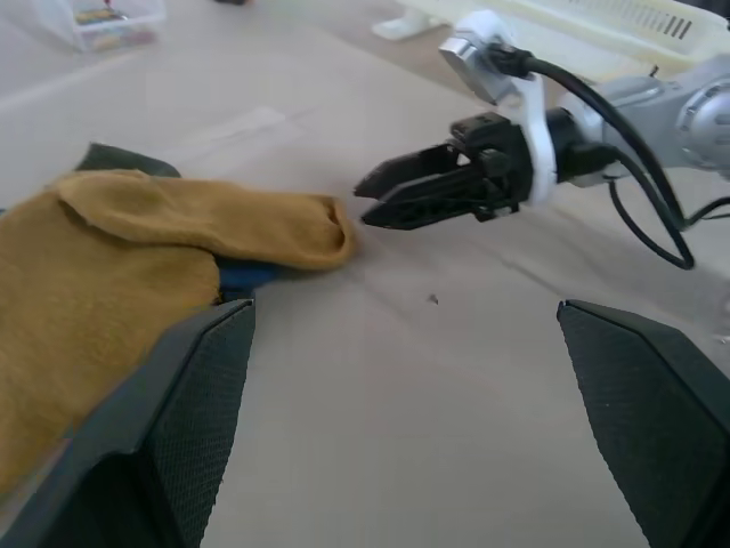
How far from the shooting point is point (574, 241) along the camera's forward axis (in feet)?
1.083

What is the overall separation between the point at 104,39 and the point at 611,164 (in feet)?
1.546

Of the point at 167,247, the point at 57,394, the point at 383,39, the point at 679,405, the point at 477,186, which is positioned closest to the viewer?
the point at 679,405

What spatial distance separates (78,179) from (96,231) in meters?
0.027

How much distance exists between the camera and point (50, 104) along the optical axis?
13.90 inches

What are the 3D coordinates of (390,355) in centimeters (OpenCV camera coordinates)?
(1.5, 4.2, 23.9)

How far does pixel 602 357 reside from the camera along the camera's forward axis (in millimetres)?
86

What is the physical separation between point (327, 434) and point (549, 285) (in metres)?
0.177

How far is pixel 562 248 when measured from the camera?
12.70 inches

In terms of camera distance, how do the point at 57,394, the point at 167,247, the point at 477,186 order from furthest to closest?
the point at 477,186, the point at 167,247, the point at 57,394

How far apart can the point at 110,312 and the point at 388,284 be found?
15.0 centimetres

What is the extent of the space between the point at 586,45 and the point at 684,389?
44.7 cm

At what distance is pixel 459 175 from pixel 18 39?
44.2 cm

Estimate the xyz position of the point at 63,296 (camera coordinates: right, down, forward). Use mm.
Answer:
(-121, 8, 181)

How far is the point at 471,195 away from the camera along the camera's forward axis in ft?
0.859

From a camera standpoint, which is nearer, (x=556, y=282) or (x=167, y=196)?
(x=167, y=196)

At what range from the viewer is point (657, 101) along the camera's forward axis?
246 mm

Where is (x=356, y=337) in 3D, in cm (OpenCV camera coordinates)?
(-0.4, 3.3, 24.4)

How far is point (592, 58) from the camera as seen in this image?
1.368 feet

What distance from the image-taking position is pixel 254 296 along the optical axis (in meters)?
0.254

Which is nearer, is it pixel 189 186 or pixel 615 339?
pixel 615 339

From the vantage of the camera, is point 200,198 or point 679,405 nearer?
point 679,405

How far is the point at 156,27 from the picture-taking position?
0.485 metres
